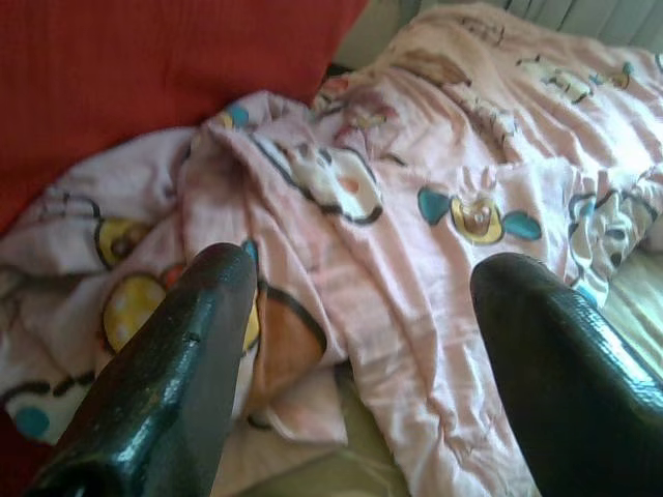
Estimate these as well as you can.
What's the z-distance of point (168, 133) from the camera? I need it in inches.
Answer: 17.6 in
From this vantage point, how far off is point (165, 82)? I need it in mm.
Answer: 399 mm
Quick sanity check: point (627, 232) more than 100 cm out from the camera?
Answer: no
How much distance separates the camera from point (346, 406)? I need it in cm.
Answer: 34.4 cm
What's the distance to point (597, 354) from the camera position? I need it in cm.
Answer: 6.0 cm
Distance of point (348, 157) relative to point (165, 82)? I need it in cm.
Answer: 19.7 cm
